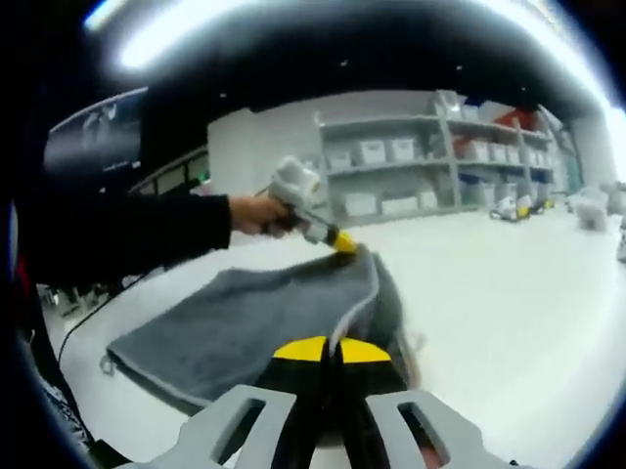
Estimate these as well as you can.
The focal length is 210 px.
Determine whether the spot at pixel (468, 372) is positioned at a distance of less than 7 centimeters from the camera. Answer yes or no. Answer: No.
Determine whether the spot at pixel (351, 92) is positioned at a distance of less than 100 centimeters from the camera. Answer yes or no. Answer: No.
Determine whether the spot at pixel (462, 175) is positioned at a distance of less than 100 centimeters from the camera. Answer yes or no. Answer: No.
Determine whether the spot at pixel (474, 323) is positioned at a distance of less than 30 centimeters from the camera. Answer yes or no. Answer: Yes.
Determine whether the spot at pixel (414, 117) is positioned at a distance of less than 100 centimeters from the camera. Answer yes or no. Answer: No.
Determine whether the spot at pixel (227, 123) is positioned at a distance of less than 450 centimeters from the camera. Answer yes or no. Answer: Yes.
